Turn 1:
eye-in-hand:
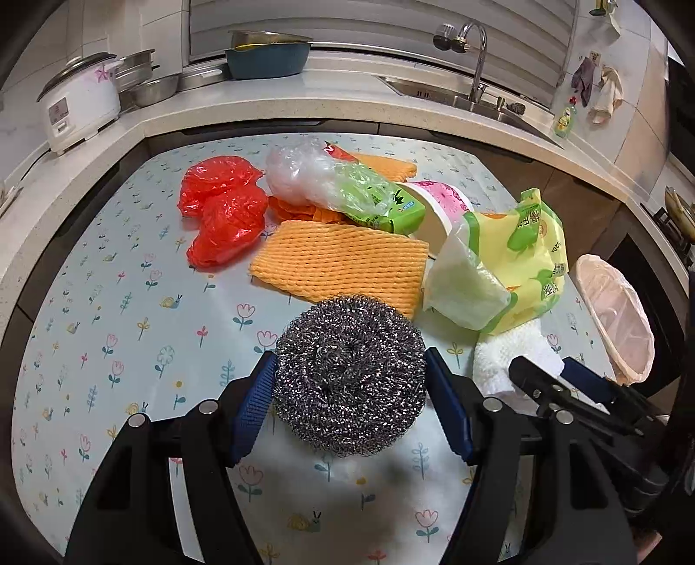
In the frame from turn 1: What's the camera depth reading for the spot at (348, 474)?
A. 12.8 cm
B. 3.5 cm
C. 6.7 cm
A. 12.8 cm
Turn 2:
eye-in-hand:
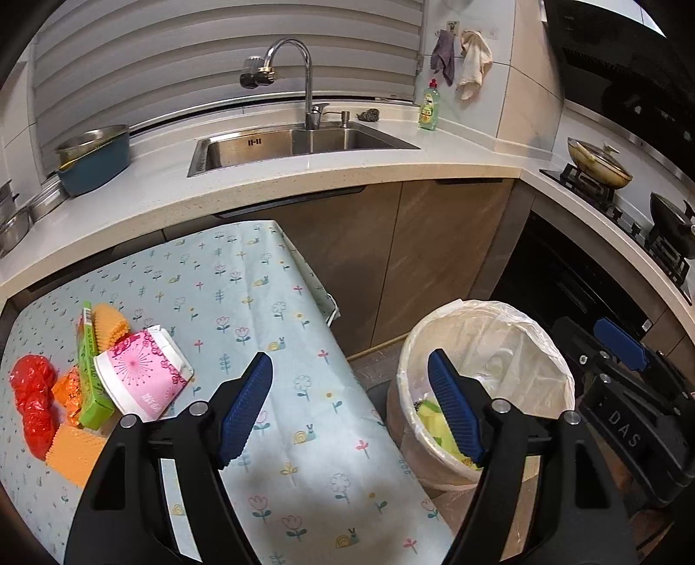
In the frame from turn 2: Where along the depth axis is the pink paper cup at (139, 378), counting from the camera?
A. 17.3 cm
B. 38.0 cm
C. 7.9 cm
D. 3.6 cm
A. 17.3 cm
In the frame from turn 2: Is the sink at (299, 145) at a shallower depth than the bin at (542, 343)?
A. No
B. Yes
A. No
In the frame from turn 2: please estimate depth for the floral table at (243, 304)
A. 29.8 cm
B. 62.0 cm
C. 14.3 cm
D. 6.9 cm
A. 29.8 cm
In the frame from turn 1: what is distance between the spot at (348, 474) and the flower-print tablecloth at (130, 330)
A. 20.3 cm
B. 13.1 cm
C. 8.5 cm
A. 20.3 cm
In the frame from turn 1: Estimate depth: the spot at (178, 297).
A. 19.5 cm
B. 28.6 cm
A. 19.5 cm
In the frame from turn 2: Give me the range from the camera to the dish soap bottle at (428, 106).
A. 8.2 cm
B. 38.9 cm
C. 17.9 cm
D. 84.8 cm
D. 84.8 cm
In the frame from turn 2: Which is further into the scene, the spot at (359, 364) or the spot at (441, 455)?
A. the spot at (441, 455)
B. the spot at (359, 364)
B. the spot at (359, 364)
